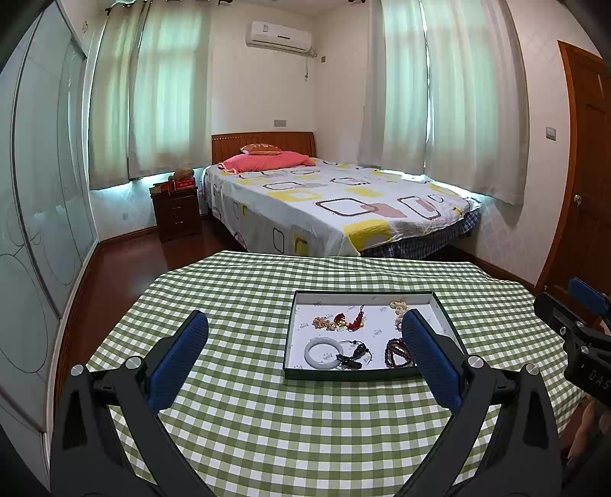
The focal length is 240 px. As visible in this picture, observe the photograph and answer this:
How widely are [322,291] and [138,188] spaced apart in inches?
92.88

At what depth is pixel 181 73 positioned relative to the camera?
164.7 centimetres

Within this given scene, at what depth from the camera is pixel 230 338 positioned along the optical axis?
0.423 meters

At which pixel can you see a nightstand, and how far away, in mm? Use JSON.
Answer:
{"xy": [177, 210], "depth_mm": 1953}

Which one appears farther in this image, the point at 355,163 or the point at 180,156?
the point at 355,163

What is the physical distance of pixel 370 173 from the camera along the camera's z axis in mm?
1977

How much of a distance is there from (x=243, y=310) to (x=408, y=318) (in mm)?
456

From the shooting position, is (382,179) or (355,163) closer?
(382,179)

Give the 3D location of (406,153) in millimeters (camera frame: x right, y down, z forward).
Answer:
(881, -821, 1815)

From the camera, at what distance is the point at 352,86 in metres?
2.168

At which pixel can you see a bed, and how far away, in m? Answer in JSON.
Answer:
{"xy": [336, 202], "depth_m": 1.048}

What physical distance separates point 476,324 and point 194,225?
2275 mm

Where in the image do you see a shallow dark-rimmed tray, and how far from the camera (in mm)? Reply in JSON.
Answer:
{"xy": [364, 297], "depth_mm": 512}

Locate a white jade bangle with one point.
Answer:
[324,353]

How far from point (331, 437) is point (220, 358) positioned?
9.36 inches

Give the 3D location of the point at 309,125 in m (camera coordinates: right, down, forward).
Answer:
(0.050, -1.637, 2.875)

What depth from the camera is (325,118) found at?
268.2cm

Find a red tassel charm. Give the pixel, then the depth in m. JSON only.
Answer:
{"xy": [354, 323], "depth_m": 0.459}

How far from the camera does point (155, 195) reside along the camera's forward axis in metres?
1.770

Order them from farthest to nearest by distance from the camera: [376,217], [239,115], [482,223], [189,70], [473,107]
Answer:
[239,115]
[189,70]
[482,223]
[473,107]
[376,217]

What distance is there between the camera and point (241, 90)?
2.198m

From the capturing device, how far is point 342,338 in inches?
16.91

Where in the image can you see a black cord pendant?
[353,357]
